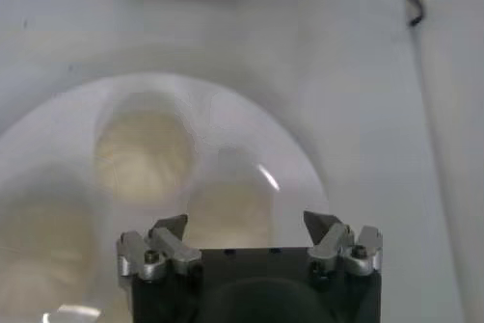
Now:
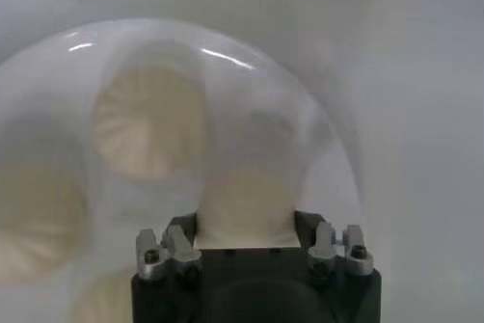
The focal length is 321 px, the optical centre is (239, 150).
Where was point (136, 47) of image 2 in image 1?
[124, 98]
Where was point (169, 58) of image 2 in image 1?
[152, 103]
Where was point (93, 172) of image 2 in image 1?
[96, 207]
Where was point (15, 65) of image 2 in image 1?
[24, 123]
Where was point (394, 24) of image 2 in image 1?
[331, 56]
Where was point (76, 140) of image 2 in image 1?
[79, 181]
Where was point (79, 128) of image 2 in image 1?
[81, 171]
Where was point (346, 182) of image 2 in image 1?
[315, 186]
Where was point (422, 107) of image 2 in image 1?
[366, 118]
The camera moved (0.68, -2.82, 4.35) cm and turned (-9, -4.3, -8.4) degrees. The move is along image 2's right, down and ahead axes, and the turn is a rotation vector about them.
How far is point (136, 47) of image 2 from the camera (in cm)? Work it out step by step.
Match in image 1: (124, 98)
Lens distortion: small
With the camera's turn undone = (124, 98) rotated by (9, 4.3, 8.4) degrees = (159, 31)
Parallax in x = 159 - 136 = 23 px
Pixels from centre = 159 - 239 = -80 px
Depth = (focal length * move right - pixels from centre * move ahead) / parallax = (321 * 0.68 - (-80) * 4.35) / 23 = (218.28 - (-348)) / 23 = 566.28 / 23 = 24.6 cm
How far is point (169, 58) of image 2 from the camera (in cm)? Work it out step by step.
Match in image 1: (152, 103)
Lens distortion: small
With the camera's turn undone = (152, 103) rotated by (9, 4.3, 8.4) degrees = (186, 40)
Parallax in y = 40 - 58 = -18 px
Pixels from centre = 40 - 150 = -110 px
Depth = (focal length * move down - pixels from centre * move ahead) / parallax = (321 * (-2.82) - (-110) * 4.35) / (-18) = (-905.22 - (-478.5)) / (-18) = -426.72 / (-18) = 23.7 cm
